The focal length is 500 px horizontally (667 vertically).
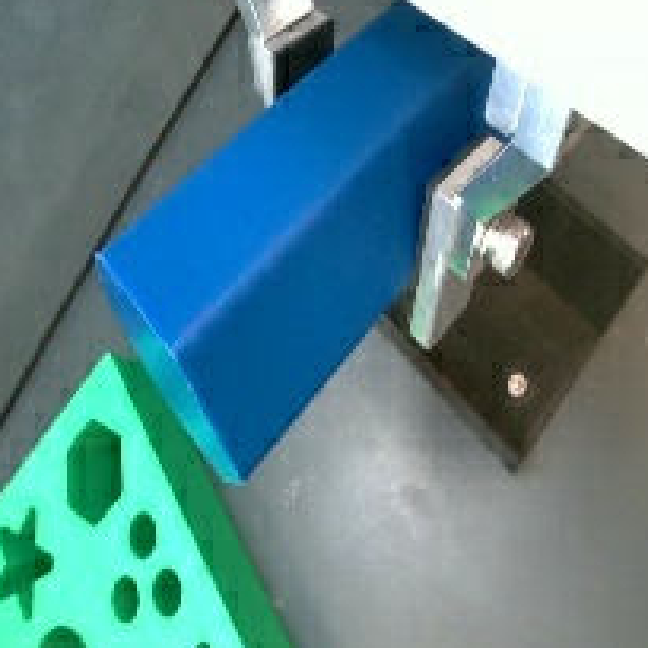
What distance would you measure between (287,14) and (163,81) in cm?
28.4

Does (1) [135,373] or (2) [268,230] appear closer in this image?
(2) [268,230]

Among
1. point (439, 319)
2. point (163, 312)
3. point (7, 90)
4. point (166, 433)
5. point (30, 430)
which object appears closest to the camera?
point (163, 312)

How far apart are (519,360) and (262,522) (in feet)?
0.61

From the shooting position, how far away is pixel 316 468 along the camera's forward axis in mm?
330

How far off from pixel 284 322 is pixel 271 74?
0.227ft

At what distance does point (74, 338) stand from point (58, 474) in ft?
0.35

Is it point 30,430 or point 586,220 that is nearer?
point 586,220

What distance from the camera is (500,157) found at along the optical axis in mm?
115

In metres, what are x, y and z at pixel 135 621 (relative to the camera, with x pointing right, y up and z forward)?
(-0.117, -0.138, 0.303)

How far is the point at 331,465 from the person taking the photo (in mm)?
326

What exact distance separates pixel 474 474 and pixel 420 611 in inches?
2.74

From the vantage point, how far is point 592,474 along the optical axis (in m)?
0.27

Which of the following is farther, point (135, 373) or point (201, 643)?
point (135, 373)

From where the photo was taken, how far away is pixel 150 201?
41.2 cm

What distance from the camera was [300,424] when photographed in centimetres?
33.8

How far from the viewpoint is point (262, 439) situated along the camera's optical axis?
0.384ft

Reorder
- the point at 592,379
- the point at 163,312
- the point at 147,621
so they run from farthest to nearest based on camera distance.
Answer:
1. the point at 147,621
2. the point at 592,379
3. the point at 163,312

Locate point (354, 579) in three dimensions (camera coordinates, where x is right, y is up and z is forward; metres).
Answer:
(0.019, -0.121, 0.310)

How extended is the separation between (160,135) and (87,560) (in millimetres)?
248

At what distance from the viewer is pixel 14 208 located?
0.39m

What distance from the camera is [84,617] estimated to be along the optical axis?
1.040 feet

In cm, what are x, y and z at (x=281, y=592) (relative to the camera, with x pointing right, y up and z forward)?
(-2.8, -13.3, 32.5)
